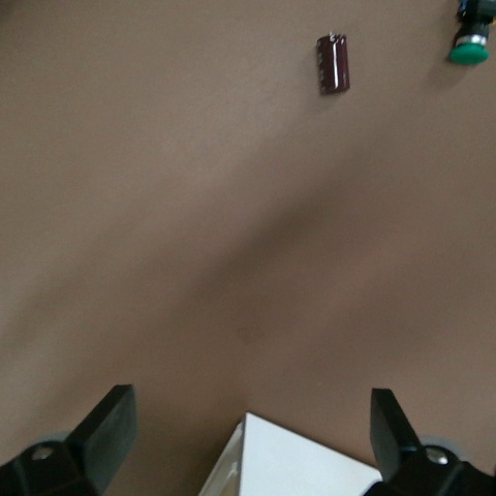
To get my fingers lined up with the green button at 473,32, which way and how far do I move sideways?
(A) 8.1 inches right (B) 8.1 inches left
A
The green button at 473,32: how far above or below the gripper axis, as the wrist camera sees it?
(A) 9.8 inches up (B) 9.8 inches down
A
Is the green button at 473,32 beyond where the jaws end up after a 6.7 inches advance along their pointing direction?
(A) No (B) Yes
B
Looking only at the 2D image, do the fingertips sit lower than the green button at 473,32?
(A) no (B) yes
B
